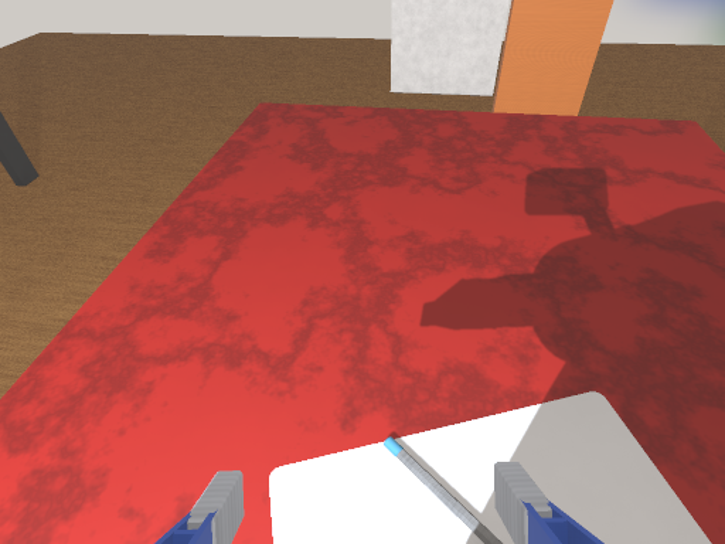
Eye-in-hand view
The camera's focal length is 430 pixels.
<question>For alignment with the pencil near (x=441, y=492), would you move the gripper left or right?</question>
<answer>For the pencil near (x=441, y=492), it's right.</answer>
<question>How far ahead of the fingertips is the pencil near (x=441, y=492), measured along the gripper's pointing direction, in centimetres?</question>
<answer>The pencil near (x=441, y=492) is 17.0cm ahead.</answer>
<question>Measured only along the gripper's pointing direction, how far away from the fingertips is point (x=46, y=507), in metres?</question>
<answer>That'd be 0.177m.</answer>
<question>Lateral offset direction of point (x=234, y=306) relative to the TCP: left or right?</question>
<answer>I'd say left.</answer>
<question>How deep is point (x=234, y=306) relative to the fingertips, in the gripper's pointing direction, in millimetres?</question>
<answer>Around 319mm to go.</answer>
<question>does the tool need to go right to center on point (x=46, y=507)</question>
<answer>no</answer>
